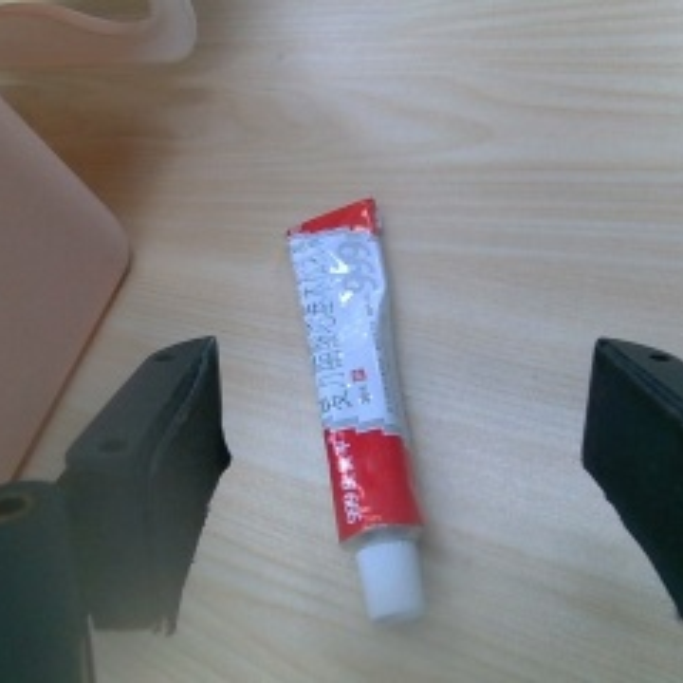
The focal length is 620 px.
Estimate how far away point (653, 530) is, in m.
0.08
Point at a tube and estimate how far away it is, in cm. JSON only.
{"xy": [334, 240], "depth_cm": 20.2}
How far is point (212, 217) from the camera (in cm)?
24.1
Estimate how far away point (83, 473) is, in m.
0.07
